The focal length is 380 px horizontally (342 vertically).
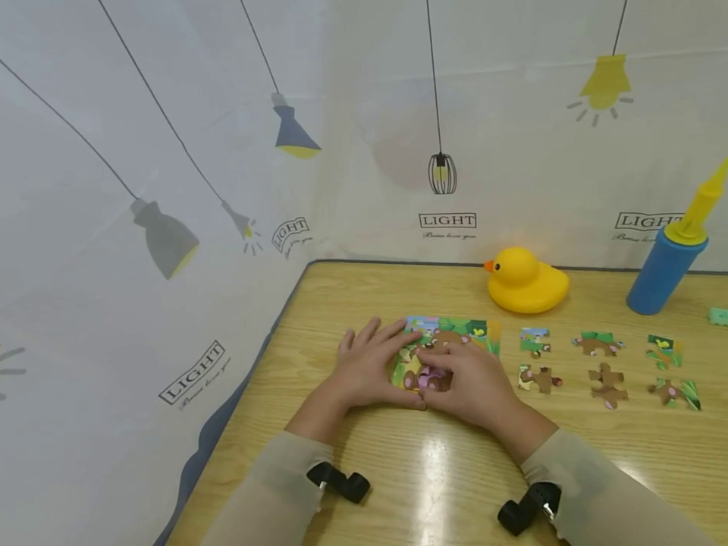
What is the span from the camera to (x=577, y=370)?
1.607 ft

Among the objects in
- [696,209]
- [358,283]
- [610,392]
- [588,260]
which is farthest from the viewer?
[358,283]

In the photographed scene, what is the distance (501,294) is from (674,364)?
243 mm

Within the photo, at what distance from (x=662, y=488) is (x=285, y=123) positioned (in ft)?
2.184

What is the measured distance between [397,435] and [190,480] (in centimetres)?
26.7

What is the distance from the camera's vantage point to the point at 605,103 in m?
0.411

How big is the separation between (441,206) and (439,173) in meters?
0.066

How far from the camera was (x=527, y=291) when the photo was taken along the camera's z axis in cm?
54.9

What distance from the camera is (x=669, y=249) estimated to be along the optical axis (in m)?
0.435

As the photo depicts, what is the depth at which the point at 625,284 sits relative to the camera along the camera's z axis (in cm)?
57.1

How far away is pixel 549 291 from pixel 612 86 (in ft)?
0.987

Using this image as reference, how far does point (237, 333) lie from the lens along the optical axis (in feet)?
1.820

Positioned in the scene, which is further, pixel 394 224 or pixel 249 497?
pixel 394 224

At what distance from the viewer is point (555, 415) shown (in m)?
0.454

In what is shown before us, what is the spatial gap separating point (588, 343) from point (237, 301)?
49.7cm

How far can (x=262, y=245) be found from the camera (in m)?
0.607

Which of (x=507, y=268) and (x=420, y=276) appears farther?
(x=420, y=276)

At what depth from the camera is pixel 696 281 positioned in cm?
52.8

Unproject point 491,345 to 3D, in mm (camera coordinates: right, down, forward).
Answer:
(188, 119, 544)

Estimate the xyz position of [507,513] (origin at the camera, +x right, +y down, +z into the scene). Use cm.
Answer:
(15.0, 27.8, 38.2)

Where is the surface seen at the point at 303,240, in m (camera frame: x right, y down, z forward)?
(-0.108, -0.065, 0.709)

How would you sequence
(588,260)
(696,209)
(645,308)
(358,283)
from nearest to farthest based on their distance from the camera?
(696,209) < (645,308) < (588,260) < (358,283)

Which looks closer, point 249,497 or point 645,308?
point 249,497
